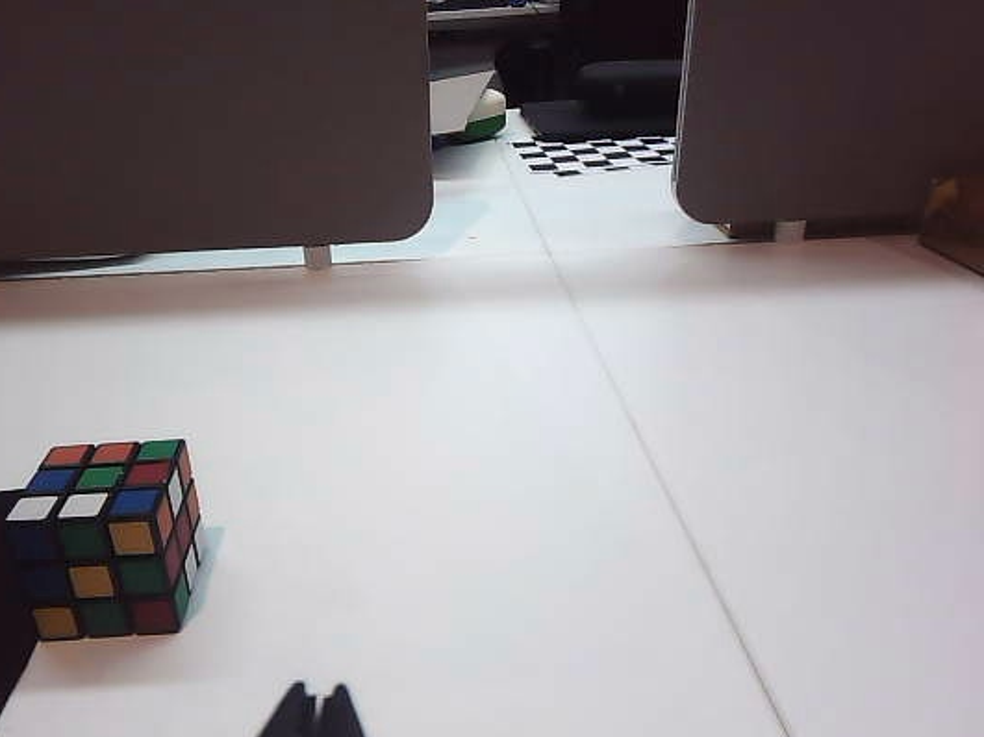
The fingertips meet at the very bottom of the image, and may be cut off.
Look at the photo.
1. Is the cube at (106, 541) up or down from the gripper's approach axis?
It's down in the gripper's frame.
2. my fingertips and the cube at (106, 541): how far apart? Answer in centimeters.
24.3 centimeters in a straight line.
